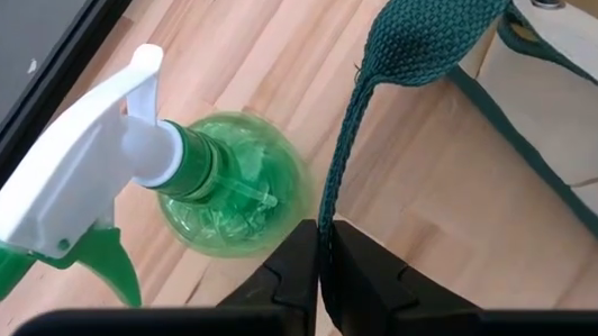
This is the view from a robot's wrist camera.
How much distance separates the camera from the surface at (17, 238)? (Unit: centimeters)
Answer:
The surface at (17, 238) has a depth from the camera of 9.5 cm.
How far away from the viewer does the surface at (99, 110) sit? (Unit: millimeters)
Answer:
The z-distance from the camera to the surface at (99, 110) is 111 mm.
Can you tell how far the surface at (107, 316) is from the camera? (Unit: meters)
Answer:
The z-distance from the camera to the surface at (107, 316) is 0.035 m.
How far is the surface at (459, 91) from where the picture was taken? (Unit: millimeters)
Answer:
The estimated depth of the surface at (459, 91) from the camera is 238 mm.
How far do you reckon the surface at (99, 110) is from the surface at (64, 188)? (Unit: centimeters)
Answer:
Straight-line distance, the surface at (99, 110) to the surface at (64, 188): 2.5 cm.
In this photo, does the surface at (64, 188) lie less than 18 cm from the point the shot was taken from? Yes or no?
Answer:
Yes.
